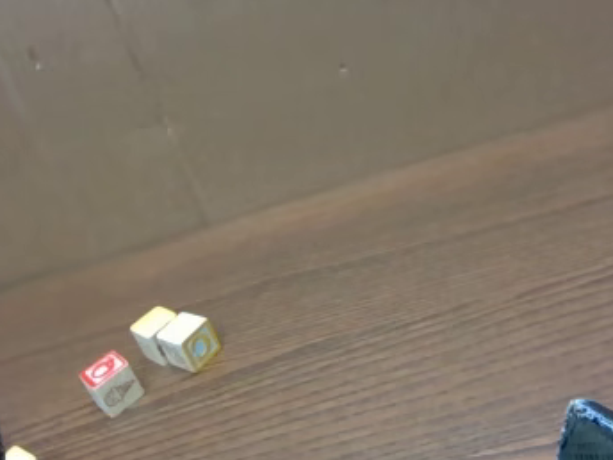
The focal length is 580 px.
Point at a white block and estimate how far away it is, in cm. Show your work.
Pixel: (109, 378)
Edges: (96, 361), (128, 406)
Size in the image = √((128 - 96)² + (406 - 361)²) = 55 px
Physical size ≈ 4.0 cm
Distance = focal length × physical size / size in the image = 580 × 4.0 / 55 = 42.2 cm
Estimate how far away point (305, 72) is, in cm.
58.3
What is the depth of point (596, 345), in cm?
32.1
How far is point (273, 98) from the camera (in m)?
0.597
